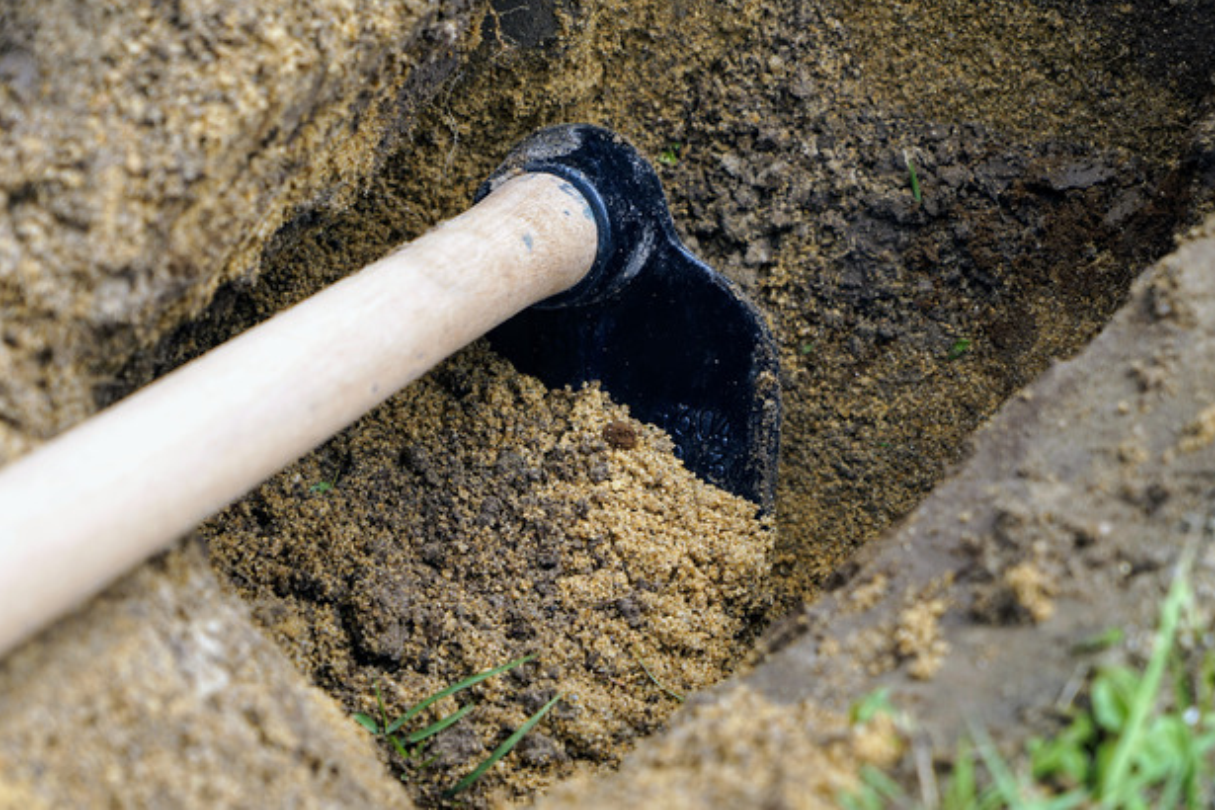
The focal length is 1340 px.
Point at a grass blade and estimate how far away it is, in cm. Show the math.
Location: (453, 692)
Edge pixels: (386, 728), (532, 654)
Apparent span = sqrt((532 - 386)^2 + (728 - 654)^2) = 164 px
Real span: about 5.8 cm
Depth = focal length * real span / apparent span = 1340 * 5.8 / 164 = 47.4 cm
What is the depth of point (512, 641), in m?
0.501
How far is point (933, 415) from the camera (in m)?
0.568
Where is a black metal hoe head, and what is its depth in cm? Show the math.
Location: (652, 319)
Edge pixels: (534, 137), (771, 508)
Apparent span = sqrt((771 - 534)^2 + (508 - 137)^2) = 440 px
Real span: about 17.9 cm
Depth = focal length * real span / apparent span = 1340 * 17.9 / 440 = 54.5 cm
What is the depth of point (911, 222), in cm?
57.9
